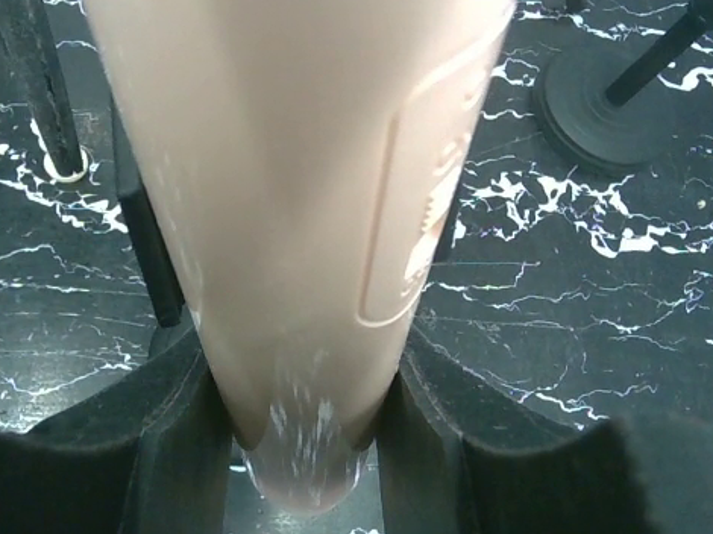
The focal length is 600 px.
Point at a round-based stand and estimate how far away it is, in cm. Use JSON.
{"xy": [609, 140], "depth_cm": 42.6}
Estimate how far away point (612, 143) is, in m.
0.426
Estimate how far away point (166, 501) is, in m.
0.067
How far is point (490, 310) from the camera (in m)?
0.383
